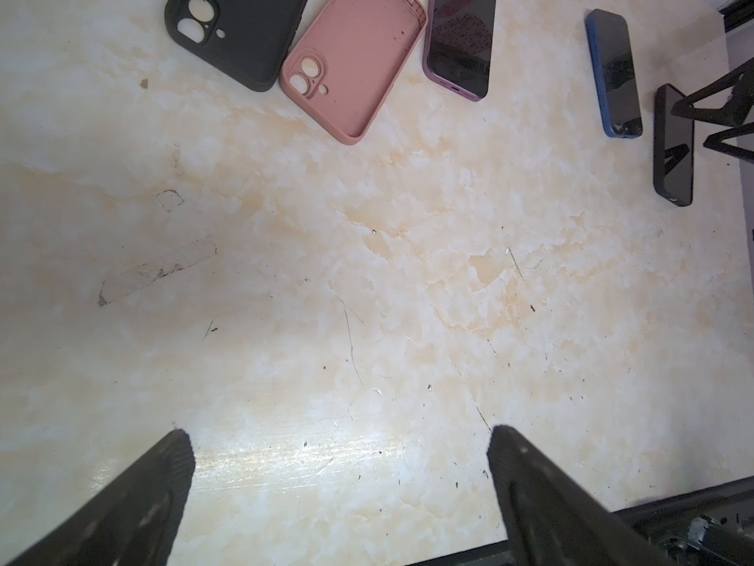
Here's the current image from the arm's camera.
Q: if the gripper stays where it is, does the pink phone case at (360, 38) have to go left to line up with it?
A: yes
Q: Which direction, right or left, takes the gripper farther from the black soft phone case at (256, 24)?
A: right
